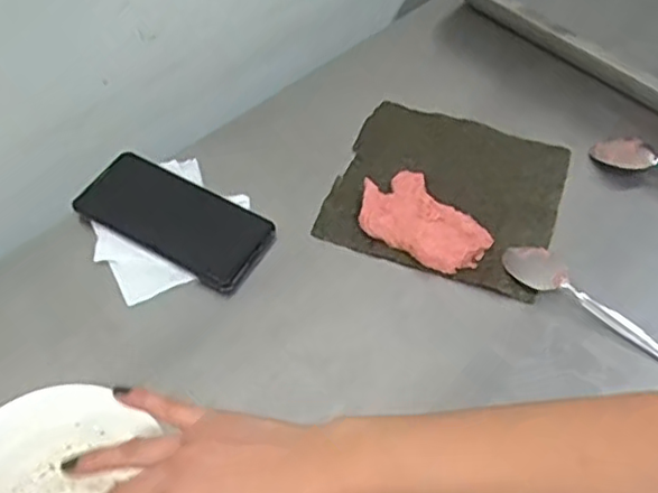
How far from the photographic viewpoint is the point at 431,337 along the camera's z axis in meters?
0.541

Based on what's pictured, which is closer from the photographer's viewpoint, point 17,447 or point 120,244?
point 17,447

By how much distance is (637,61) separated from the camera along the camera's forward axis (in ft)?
3.683

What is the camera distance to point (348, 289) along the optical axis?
0.569 metres

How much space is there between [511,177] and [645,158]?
119 mm

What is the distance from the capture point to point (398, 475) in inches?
13.43

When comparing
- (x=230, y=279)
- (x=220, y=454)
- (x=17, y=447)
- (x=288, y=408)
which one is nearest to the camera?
(x=220, y=454)

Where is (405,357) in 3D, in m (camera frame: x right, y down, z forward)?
(0.058, 0.085, 0.535)

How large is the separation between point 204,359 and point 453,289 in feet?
0.671

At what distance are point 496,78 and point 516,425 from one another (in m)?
0.506

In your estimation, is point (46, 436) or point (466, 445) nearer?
point (466, 445)

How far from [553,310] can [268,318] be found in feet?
0.744

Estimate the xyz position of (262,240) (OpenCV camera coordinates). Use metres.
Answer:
(-0.056, -0.005, 0.597)

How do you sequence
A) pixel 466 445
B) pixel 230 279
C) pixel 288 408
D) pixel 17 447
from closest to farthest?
pixel 466 445
pixel 17 447
pixel 288 408
pixel 230 279

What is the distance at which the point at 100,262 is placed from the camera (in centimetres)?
58.1

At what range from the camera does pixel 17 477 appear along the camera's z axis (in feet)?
1.520

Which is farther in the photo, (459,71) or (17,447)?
(459,71)

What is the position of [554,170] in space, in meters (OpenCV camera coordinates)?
(0.205, -0.069, 0.638)

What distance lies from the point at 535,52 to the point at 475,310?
0.334 meters

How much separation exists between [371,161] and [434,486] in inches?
14.45

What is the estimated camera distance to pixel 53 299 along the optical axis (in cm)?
55.9

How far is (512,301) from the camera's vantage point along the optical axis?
0.562 m

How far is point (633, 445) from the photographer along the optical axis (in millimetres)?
300
